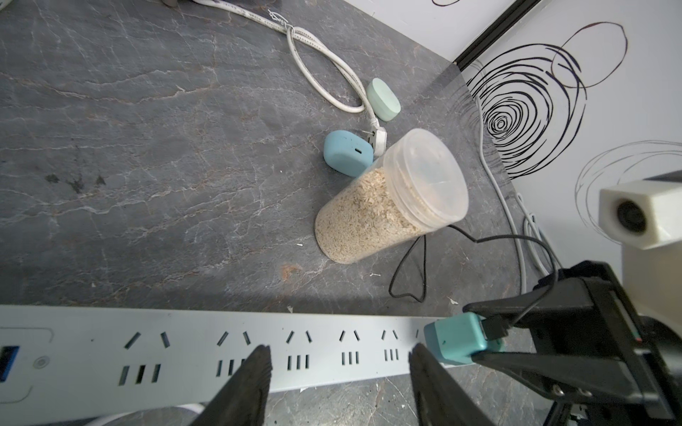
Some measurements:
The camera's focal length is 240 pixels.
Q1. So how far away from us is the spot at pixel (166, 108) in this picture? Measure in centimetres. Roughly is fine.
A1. 20 cm

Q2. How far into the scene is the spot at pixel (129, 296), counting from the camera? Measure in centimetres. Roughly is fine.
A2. 15 cm

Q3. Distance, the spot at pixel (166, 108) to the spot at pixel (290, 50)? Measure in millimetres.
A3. 180 mm

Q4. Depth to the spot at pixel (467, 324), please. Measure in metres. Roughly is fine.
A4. 0.20 m

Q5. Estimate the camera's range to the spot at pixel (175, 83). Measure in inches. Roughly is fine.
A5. 8 in

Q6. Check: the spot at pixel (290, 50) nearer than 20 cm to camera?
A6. no

